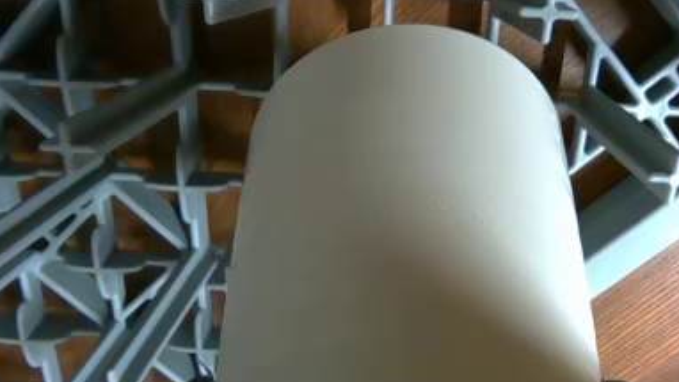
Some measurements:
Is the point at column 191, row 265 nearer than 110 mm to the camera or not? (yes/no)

No

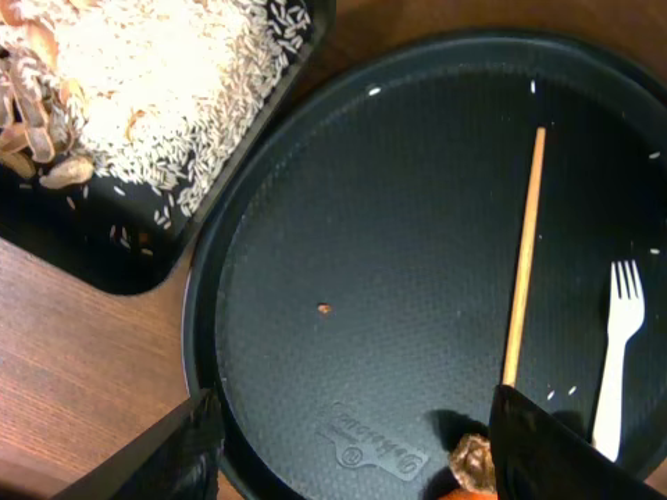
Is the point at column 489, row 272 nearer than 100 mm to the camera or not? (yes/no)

No

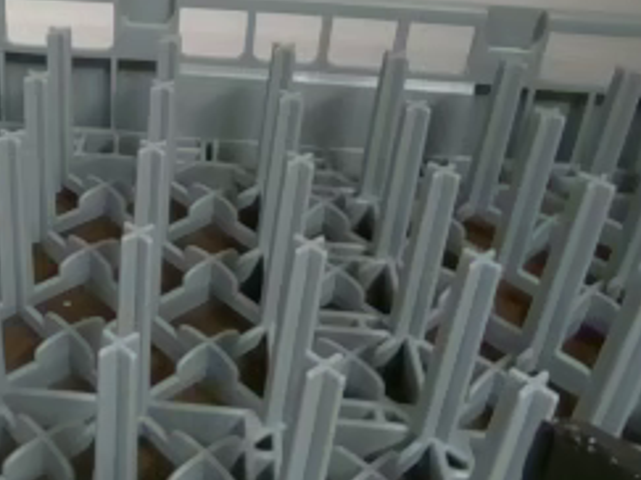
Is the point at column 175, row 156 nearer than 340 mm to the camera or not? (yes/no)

No

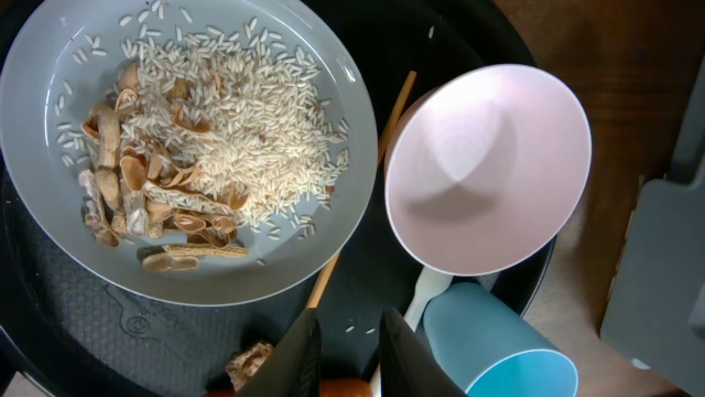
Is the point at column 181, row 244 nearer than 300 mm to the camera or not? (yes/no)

Yes

